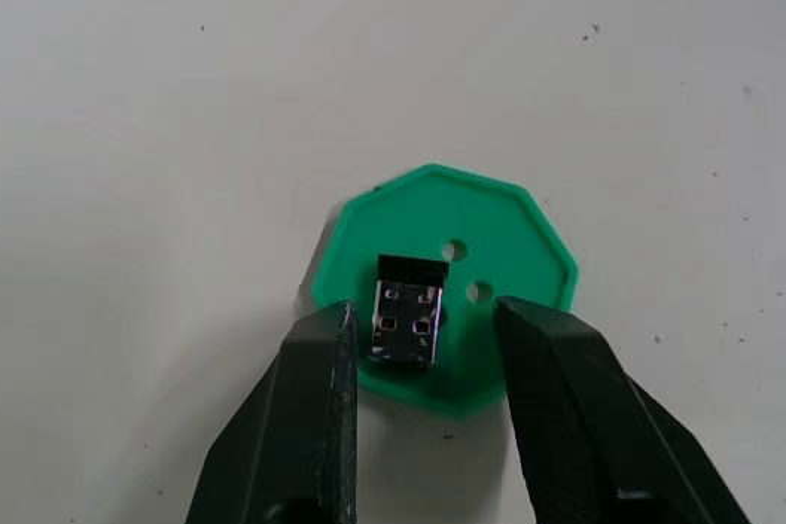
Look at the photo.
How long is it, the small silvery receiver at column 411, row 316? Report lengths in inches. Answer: 0.8 inches
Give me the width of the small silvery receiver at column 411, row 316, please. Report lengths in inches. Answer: 0.4 inches
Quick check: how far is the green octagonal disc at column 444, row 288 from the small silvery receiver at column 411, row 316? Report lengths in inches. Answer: 0.4 inches
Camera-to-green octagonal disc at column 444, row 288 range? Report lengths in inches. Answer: 4.2 inches
